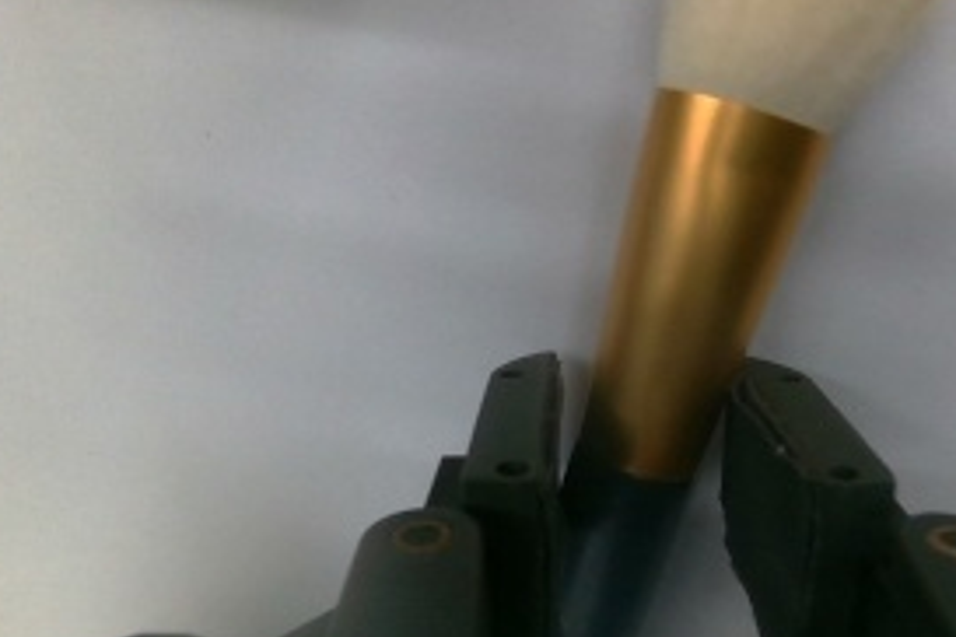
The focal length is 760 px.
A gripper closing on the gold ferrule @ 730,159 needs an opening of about 1.6 centimetres.
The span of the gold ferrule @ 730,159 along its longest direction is 4.1 centimetres.
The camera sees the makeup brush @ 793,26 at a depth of 7.6 centimetres.
